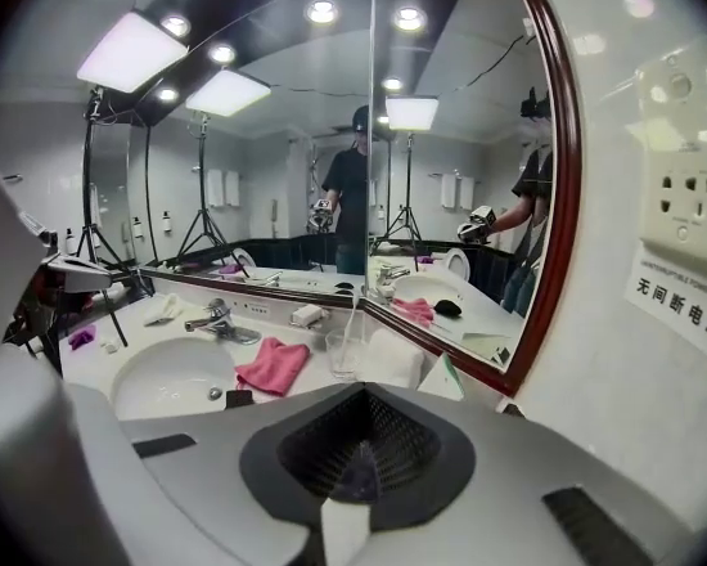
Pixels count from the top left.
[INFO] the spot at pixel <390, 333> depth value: 0.41 metres.
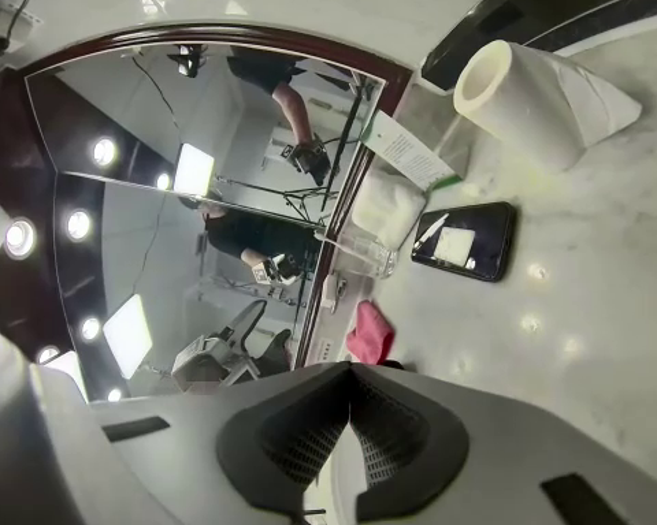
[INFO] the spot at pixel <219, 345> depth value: 0.28 metres.
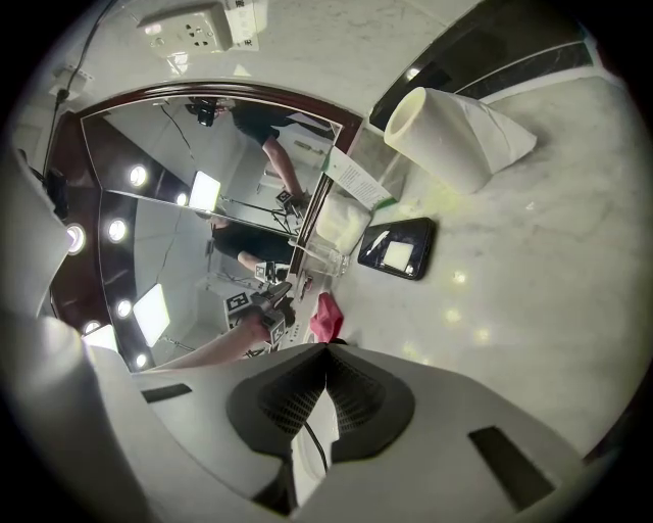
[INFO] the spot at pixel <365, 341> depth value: 0.24 metres.
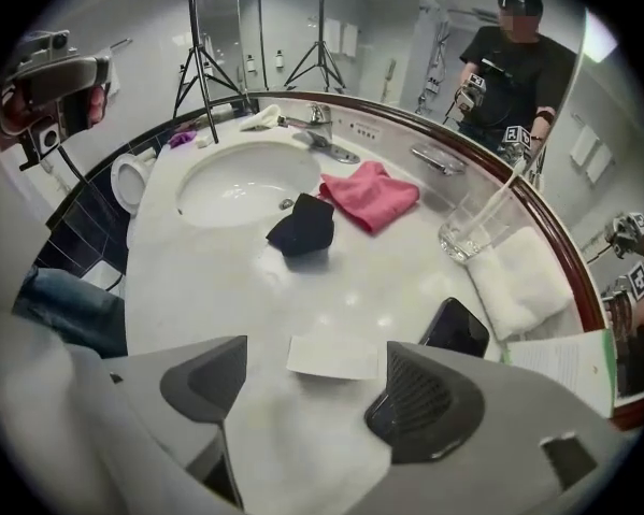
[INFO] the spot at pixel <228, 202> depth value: 0.44 metres.
